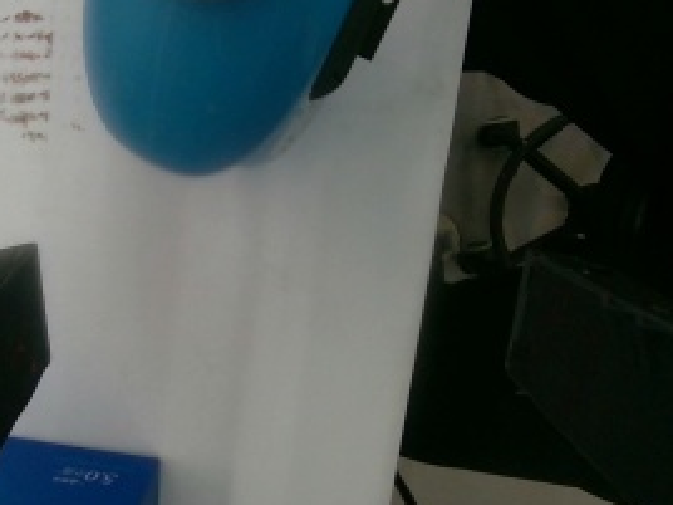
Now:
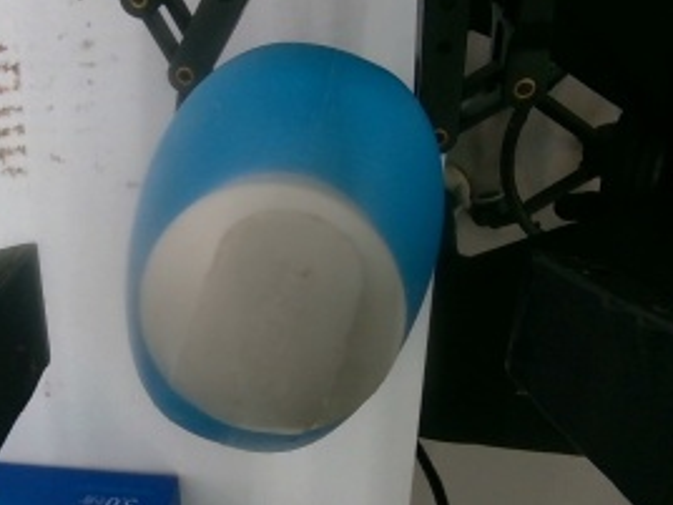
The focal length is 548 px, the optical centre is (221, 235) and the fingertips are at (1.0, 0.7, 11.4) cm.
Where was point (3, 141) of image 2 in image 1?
[28, 106]
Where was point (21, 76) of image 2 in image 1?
[53, 45]
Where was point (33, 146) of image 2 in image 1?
[56, 113]
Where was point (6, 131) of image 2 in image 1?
[31, 97]
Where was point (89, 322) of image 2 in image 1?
[87, 293]
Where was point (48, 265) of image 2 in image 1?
[55, 235]
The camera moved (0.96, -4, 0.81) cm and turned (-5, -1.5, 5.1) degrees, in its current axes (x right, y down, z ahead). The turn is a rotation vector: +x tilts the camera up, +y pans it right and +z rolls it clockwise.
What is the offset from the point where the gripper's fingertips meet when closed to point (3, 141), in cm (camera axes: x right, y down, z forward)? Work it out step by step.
Match in image 1: (28, 106)
Lens distortion: small
With the camera's turn undone = (28, 106) rotated by (5, 1.5, -5.1) degrees = (27, 73)
Parallax in y = 73 − 141 = -68 px
Pixels from centre = 73 − 235 = -162 px
Depth = (focal length × move down − pixels from centre × move ahead) / parallax = (548 × (-4) − (-162) × 0.81) / (-68) = (-2192 − (-131.22)) / (-68) = -2060.78 / (-68) = 30.3 cm
Right of the camera = (x − centre x) × depth / focal length = (3 − 221) × 30.3 / 548 = -12.1 cm
Down from the camera = (y − centre y) × depth / focal length = (141 − 235) × 30.3 / 548 = -5.2 cm
From the fingertips = (right, down, depth) − fingertips = (-12.1, -5.2, 30.3) − (1.0, 0.7, 11.4) = (-13.1, -5.9, 18.9) cm
If I closed now, would that point be between the fingertips? no
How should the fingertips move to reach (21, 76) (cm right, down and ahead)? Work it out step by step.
Match in image 1: (53, 45)
Lens distortion: small
With the camera's turn undone = (53, 45) rotated by (5, 1.5, -5.1) degrees = (44, 7)
Parallax in y = 7 − 76 = -69 px
Pixels from centre = 7 − 235 = -228 px
Depth = (focal length × move down − pixels from centre × move ahead) / parallax = (548 × (-4) − (-228) × 0.81) / (-69) = (-2192 − (-184.68)) / (-69) = -2007.32 / (-69) = 29.1 cm
Right of the camera = (x − centre x) × depth / focal length = (21 − 221) × 29.1 / 548 = -10.6 cm
Down from the camera = (y − centre y) × depth / focal length = (76 − 235) × 29.1 / 548 = -8.4 cm
From the fingertips = (right, down, depth) − fingertips = (-10.6, -8.4, 29.1) − (1.0, 0.7, 11.4) = (-11.6, -9.1, 17.7) cm
If I closed now, would that point be between the fingertips? no
